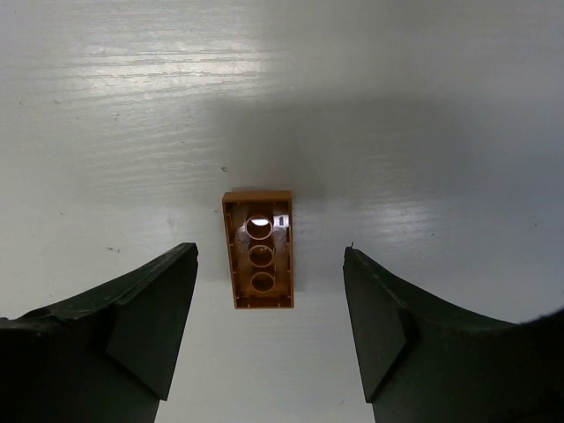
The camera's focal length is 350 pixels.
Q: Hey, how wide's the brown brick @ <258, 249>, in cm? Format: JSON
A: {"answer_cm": 3}
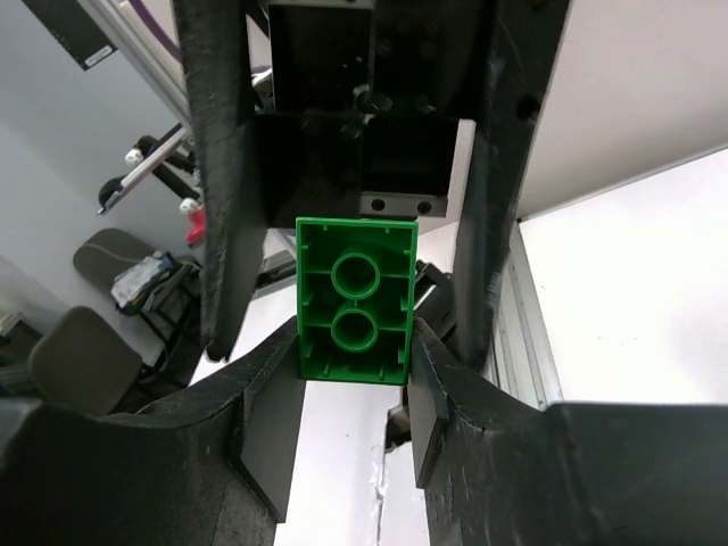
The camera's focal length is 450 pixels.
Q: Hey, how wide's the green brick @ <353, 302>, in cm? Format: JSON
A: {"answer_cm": 3}
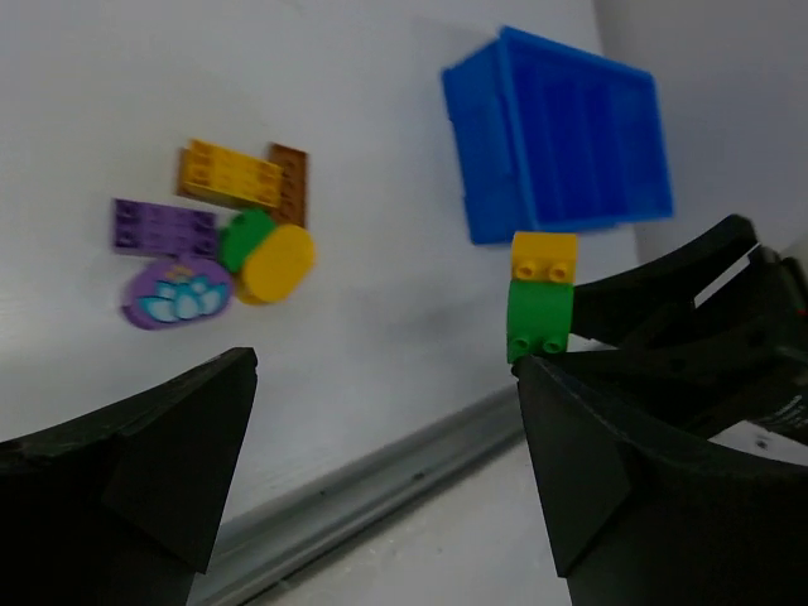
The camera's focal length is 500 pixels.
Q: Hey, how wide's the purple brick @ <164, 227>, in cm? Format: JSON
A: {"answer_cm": 3}
